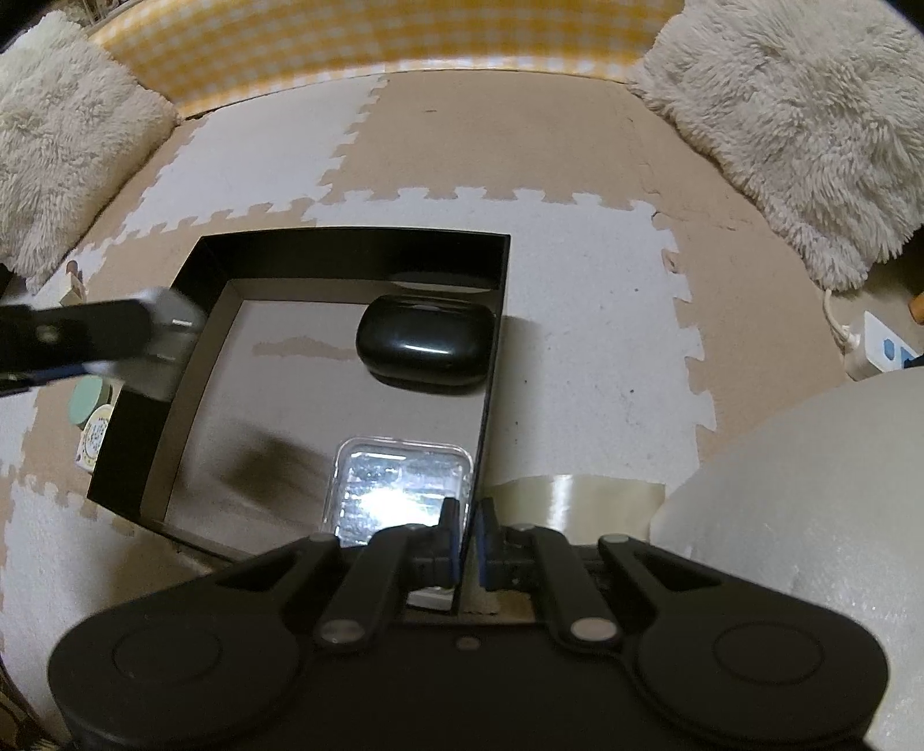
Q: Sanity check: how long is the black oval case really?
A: 3.0 inches.
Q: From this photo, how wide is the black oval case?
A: 2.1 inches.
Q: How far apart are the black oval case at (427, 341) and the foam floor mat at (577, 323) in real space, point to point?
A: 3.9 inches.
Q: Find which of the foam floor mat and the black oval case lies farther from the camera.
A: The foam floor mat.
